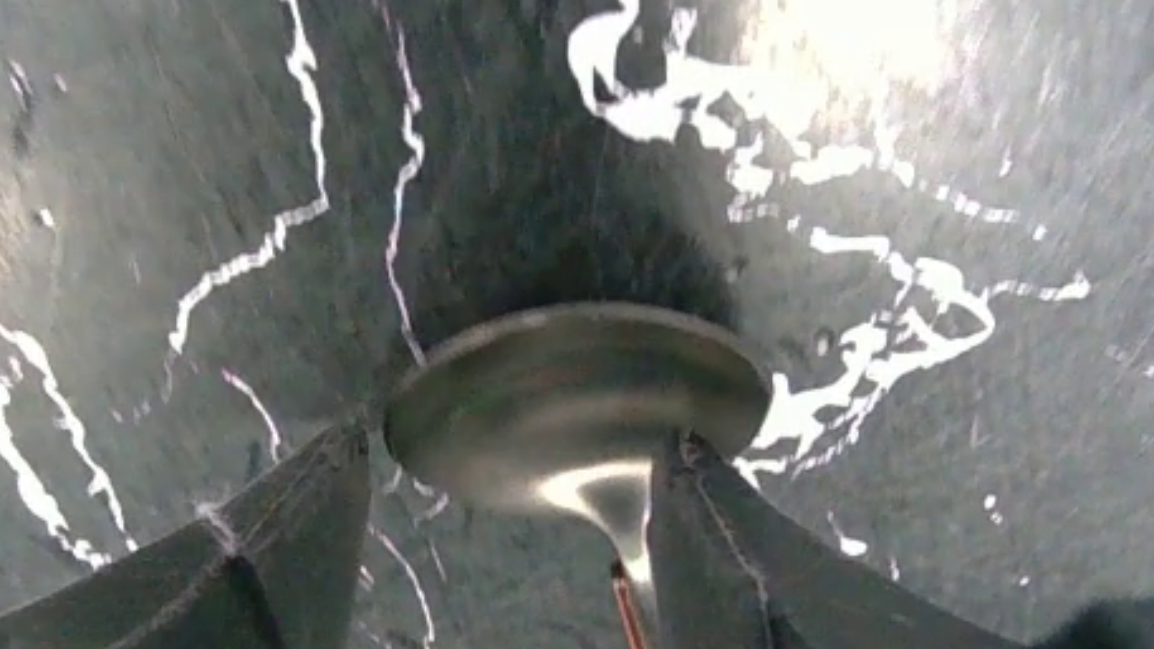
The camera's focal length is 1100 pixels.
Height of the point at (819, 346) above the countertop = 0.0 in
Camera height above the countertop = 5.0 in
